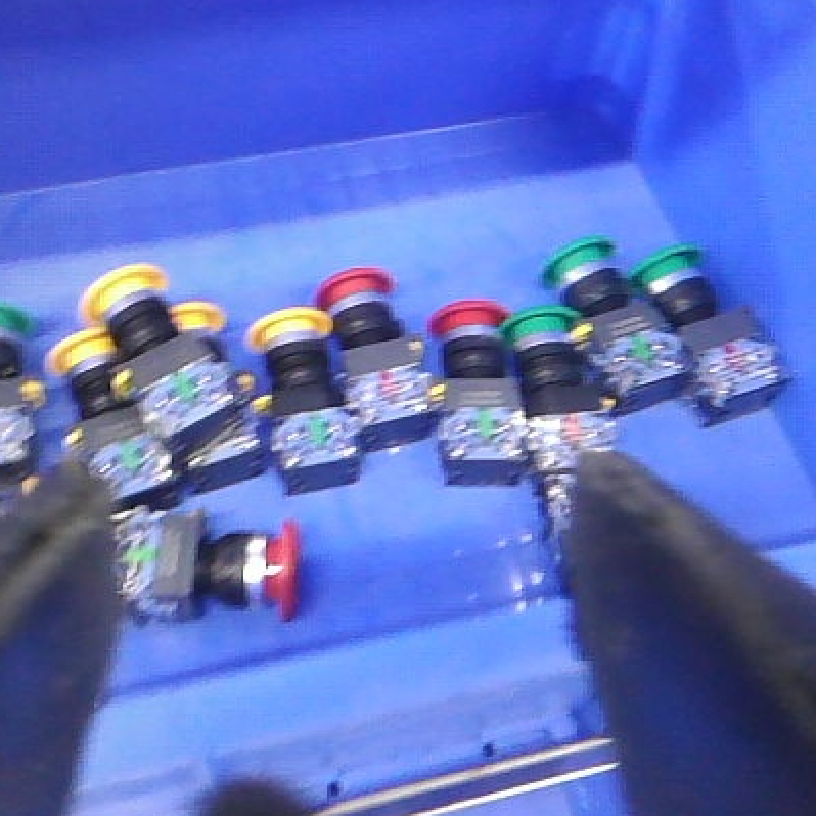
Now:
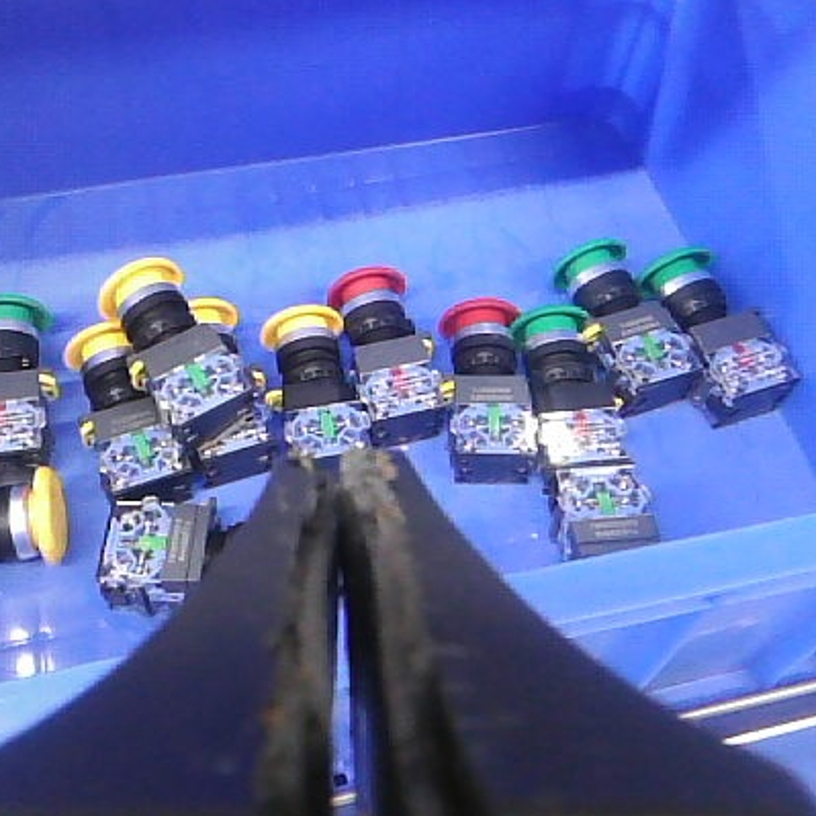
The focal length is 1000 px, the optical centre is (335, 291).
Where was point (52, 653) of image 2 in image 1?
hidden
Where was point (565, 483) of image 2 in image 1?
[554, 489]
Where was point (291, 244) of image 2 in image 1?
[276, 242]
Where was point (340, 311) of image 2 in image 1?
[328, 312]
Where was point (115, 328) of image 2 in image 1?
[99, 334]
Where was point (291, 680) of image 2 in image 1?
on the gripper
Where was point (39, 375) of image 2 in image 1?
[24, 383]
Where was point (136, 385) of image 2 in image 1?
[122, 394]
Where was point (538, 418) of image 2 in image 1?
[529, 422]
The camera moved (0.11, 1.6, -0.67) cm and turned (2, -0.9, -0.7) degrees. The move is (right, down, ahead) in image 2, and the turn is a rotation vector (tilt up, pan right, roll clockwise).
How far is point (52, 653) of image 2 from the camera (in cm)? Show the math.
In image 1: hidden, so can't triangulate
Depth by eye ~ 38.1 cm
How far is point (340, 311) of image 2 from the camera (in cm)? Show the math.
In image 1: (328, 312)
Lens distortion: small
Without the rotation = (328, 312) rotated by (-2, 0.9, 0.7) degrees = (343, 347)
Disparity in y = 347 - 311 = 36 px
Pixels from centre = 347 - 291 = 56 px
Depth = (focal length * move down - pixels from centre * move ahead) / disparity = (1000 * 1.6 - 56 * (-0.67)) / 36 = (1600 - (-37.52)) / 36 = 1637.52 / 36 = 45.5 cm
